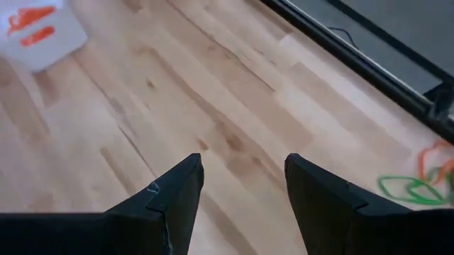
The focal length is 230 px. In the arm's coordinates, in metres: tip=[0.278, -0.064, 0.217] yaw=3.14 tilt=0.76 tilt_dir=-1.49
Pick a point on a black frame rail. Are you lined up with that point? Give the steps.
Black frame rail: at (428, 107)
Going straight down, the gripper lands at: (246, 203)
Gap right in the image ≈ 0.281 m
Gap up in the image ≈ 0.136 m
Image right, in the arm's axes = (cos(yaw), sin(yaw)) = (cos(3.14), sin(3.14)) = (-1.000, 0.002)
Image up, in the arm's axes = (-sin(yaw), cos(yaw)) = (-0.002, -1.000)
Move = gap right × image right + gap up × image up = 0.281 × (-1.000, 0.002) + 0.136 × (-0.002, -1.000) = (-0.281, -0.135) m
New position = tip + move = (0.278, -0.064) + (-0.281, -0.135) = (-0.003, -0.199) m
Length of the move = √((-0.281)² + (-0.135)²) = 0.312 m
Lined up (within 0.02 m)? 0.312 ≥ 0.02, so no
